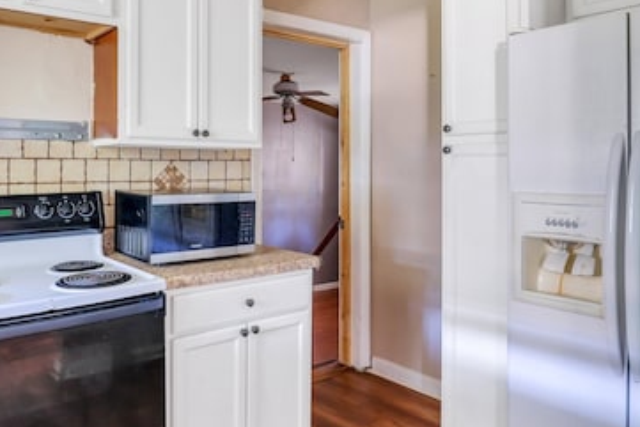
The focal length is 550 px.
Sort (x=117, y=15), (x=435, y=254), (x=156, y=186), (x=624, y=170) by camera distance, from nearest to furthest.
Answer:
(x=624, y=170) → (x=117, y=15) → (x=156, y=186) → (x=435, y=254)

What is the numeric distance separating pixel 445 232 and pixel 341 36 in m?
1.57

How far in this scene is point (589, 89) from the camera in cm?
183

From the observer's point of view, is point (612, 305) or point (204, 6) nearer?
point (612, 305)

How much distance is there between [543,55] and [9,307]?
75.1 inches

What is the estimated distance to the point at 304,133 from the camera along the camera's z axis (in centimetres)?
570

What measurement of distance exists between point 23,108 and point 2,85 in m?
0.12

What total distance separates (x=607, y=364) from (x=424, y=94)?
6.23ft

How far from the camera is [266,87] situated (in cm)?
517

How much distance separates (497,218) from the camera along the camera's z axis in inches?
90.2

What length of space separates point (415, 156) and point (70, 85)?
6.51 ft

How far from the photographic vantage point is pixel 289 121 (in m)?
5.47

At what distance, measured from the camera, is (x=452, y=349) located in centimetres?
247

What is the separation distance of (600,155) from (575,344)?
62 centimetres

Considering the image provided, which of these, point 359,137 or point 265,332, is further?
point 359,137

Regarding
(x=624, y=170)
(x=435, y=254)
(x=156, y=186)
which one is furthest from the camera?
(x=435, y=254)

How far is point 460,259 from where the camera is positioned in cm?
243

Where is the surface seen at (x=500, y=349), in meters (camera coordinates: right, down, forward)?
(0.71, 0.53, 2.30)

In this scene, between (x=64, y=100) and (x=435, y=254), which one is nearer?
(x=64, y=100)

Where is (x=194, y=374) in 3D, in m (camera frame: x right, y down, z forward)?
(-0.47, 0.59, 2.05)

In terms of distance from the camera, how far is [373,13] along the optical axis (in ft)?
11.7

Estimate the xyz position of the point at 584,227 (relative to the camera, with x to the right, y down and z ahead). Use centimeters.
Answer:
(85, 4, 186)

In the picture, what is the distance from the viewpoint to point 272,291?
2.26 m
